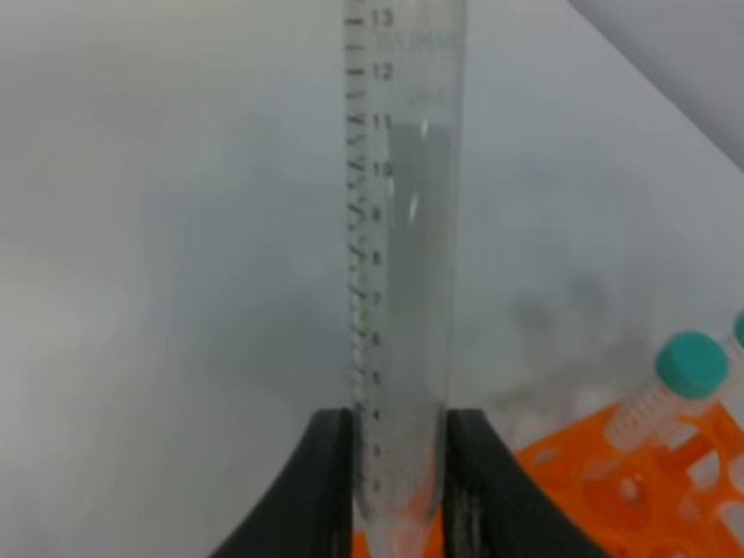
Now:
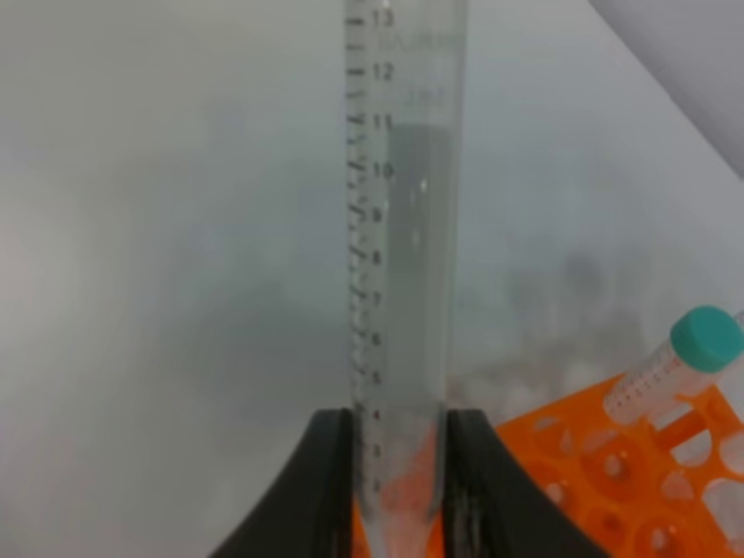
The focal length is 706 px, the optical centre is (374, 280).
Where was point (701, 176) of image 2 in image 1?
[709, 183]
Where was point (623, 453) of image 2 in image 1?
[626, 482]
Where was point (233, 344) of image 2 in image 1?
[239, 393]
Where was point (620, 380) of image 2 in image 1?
[617, 408]
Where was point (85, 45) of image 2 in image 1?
[88, 113]
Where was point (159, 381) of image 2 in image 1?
[169, 435]
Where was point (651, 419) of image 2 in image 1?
[658, 441]
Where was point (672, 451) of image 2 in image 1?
[682, 474]
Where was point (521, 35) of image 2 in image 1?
[515, 59]
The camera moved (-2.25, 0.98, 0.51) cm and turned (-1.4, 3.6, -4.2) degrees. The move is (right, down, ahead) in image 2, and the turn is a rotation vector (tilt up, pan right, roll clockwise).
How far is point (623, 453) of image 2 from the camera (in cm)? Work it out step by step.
In image 1: (626, 482)
Lens distortion: small
Corrected for the turn = (626, 482) rotated by (1.4, -3.6, 4.2) degrees = (561, 476)
Disparity in x = 561 - 623 = -62 px
Pixels from centre = 561 - 374 = 187 px
Depth = (focal length * move right - pixels from centre * move ahead) / disparity = (706 * (-2.25) - 187 * 0.51) / (-62) = (-1588.5 - 95.37) / (-62) = -1683.87 / (-62) = 27.2 cm
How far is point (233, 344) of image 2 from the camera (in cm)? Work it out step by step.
In image 1: (239, 393)
Lens distortion: small
Corrected for the turn = (239, 393) rotated by (1.4, -3.6, 4.2) degrees = (186, 365)
Disparity in x = 186 - 233 = -47 px
Pixels from centre = 186 - 374 = -188 px
Depth = (focal length * move right - pixels from centre * move ahead) / disparity = (706 * (-2.25) - (-188) * 0.51) / (-47) = (-1588.5 - (-95.88)) / (-47) = -1492.62 / (-47) = 31.8 cm
